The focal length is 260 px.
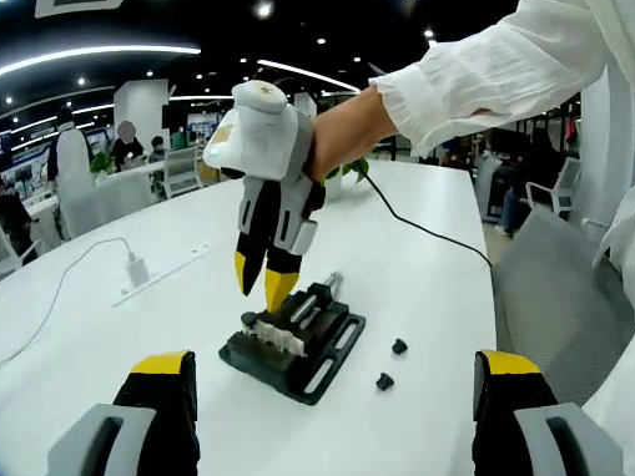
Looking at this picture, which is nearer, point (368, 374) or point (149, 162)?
point (368, 374)

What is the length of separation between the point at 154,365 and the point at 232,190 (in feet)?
3.733

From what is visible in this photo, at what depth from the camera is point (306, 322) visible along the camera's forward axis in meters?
0.317

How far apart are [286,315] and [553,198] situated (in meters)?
2.461

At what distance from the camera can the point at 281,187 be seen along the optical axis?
0.229 m

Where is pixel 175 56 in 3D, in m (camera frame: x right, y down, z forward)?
(-3.046, -3.818, 3.975)

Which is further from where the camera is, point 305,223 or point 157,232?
point 157,232

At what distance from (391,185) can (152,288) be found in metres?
1.030

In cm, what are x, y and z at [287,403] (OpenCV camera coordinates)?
(-3.3, 16.9, 23.1)

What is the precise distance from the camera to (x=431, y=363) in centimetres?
26.8

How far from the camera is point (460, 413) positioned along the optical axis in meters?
0.197

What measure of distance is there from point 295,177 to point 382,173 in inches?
52.15

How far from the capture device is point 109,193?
2.952 ft

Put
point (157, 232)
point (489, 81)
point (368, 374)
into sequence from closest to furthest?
point (489, 81), point (368, 374), point (157, 232)

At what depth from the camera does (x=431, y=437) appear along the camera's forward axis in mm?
178

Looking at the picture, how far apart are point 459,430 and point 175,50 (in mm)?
5658

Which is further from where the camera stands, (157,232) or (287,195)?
(157,232)

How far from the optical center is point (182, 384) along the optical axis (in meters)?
0.073

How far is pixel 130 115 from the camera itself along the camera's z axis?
172.15 inches

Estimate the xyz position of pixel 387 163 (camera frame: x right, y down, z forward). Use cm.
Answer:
(51.5, -55.6, 186.3)

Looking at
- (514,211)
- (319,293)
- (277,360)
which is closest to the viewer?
(277,360)

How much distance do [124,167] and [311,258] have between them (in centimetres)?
443.5

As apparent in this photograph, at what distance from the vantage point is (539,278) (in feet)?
0.965
